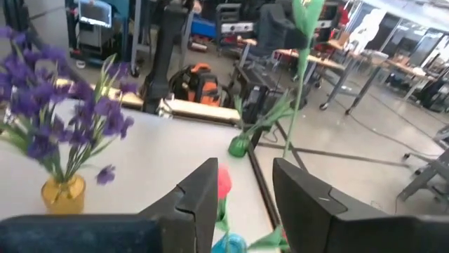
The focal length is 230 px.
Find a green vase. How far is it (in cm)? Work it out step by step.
Position in the image: (237, 150)
Edge pixels: (235, 156), (242, 136)
Apparent size = sqrt((242 - 235)^2 + (156 - 136)^2) = 21 px
Actual size: about 7.4 cm
Distance from the camera = focal length * actual size / apparent size = 230 * 7.4 / 21 = 81.0 cm
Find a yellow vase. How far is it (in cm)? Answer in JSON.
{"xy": [63, 195], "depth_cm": 43.3}
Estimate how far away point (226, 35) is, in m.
0.313
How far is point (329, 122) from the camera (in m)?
3.542
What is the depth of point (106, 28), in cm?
257.4
